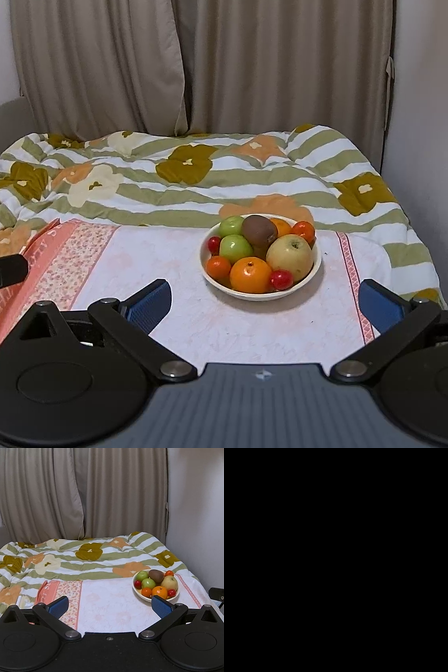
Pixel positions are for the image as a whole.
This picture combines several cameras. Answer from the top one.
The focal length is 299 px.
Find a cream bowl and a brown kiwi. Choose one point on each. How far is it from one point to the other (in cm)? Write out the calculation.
Cream bowl: pixel (300, 284), depth ≈ 41.1 cm
Brown kiwi: pixel (259, 230), depth ≈ 45.4 cm
Offset across the image ≈ 9.4 cm
Depth offset = 45.4 − 41.1 = 4.3 cm
Straight-line distance = √(offset across the image² + depth offset²) = √(9.4² + 4.3²) = 10.3 cm
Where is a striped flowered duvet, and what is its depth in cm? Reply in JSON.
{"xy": [195, 182], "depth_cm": 108.1}
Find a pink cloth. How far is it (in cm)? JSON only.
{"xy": [162, 270], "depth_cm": 47.9}
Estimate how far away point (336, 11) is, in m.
1.17
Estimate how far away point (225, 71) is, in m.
1.34
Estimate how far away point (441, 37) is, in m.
0.80
